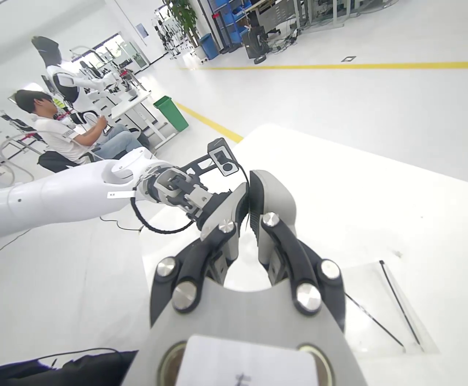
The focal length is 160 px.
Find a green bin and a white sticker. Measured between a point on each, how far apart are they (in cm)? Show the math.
Green bin: pixel (165, 105), depth ≈ 233.7 cm
White sticker: pixel (212, 361), depth ≈ 4.4 cm
Gap across the image ≈ 164.3 cm
Depth gap = 233.7 − 4.4 = 229.3 cm
Total distance = √(gap across the image² + depth gap²) = √(164.3² + 229.3²) = 282.1 cm
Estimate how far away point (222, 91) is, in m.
3.014
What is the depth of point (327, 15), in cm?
301.5
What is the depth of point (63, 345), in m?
1.224
